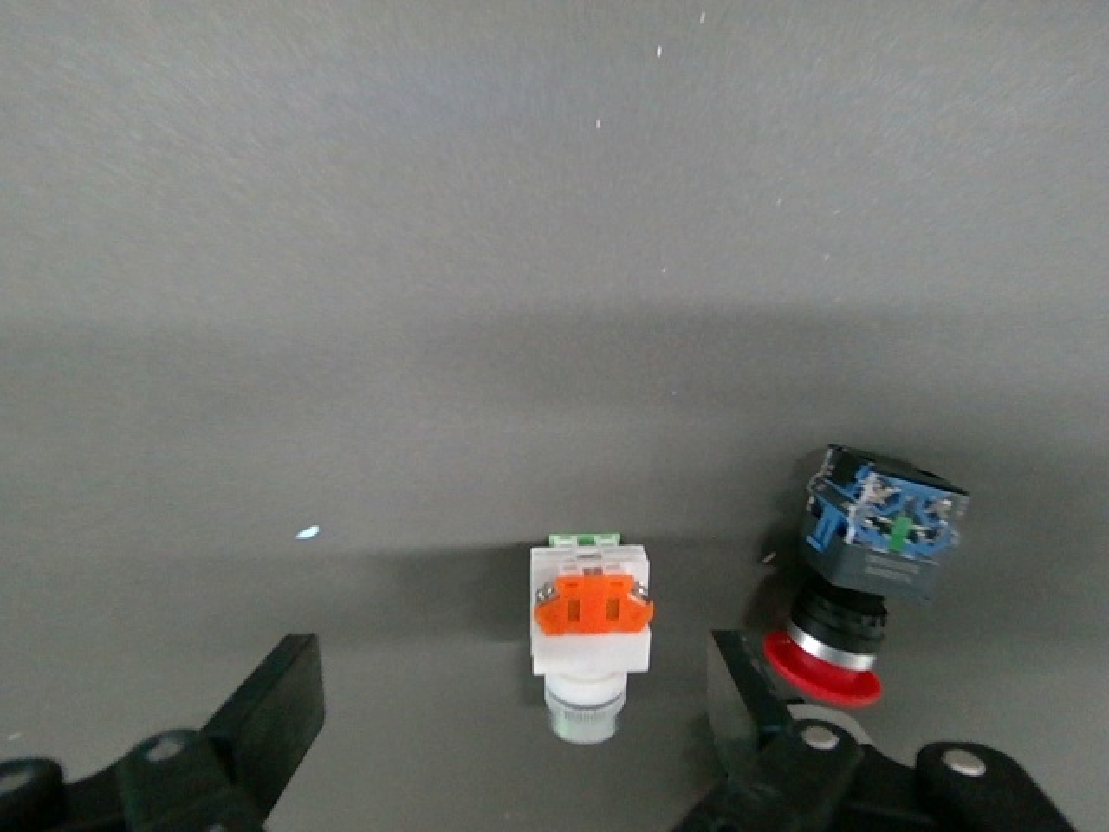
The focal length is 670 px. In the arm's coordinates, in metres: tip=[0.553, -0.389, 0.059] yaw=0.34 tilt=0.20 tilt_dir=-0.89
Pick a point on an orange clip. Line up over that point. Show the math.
Orange clip: pixel (593, 605)
Going straight down, the gripper lands at: (515, 557)
Error right in the image ≈ 0.023 m
Error up in the image ≈ -0.003 m
Image right, in the arm's axes = (cos(yaw), sin(yaw)) = (cos(0.34), sin(0.34)) = (0.943, 0.333)
Image up, in the arm's axes = (-sin(yaw), cos(yaw)) = (-0.333, 0.943)
Move = error right × image right + error up × image up = 0.023 × (0.943, 0.333) + (-0.003) × (-0.333, 0.943) = (0.023, 0.005) m
New position = tip + move = (0.553, -0.389) + (0.023, 0.005) = (0.576, -0.384) m
Length of the move = √(0.023² + 0.005²) = 0.024 m
Lined up to begin with (within 0.02 m)? 0.024 ≥ 0.02, so no
